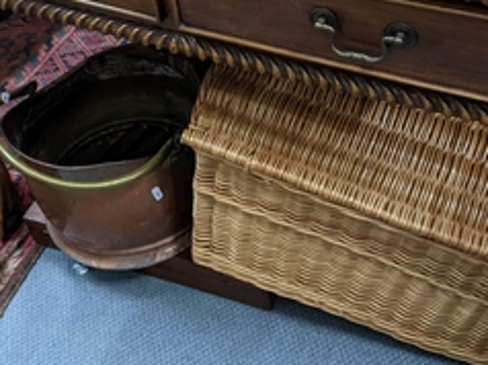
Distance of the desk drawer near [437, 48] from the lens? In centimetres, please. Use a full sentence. In camera coordinates, the desk drawer near [437, 48] has a depth of 124 cm.
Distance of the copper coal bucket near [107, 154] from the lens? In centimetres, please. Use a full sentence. In camera coordinates, the copper coal bucket near [107, 154] has a depth of 196 cm.
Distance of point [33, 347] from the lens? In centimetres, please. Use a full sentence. In camera coordinates, point [33, 347] has a depth of 182 cm.
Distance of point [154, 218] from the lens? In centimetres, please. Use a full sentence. In camera coordinates, point [154, 218] has a depth of 177 cm.
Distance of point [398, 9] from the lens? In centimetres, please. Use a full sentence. In camera coordinates, point [398, 9] has a depth of 123 cm.
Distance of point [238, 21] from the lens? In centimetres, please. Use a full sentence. In camera coordinates, point [238, 21] has a depth of 134 cm.
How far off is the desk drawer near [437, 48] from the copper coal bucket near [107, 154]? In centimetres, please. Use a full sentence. The copper coal bucket near [107, 154] and the desk drawer near [437, 48] sit about 86 cm from each other.
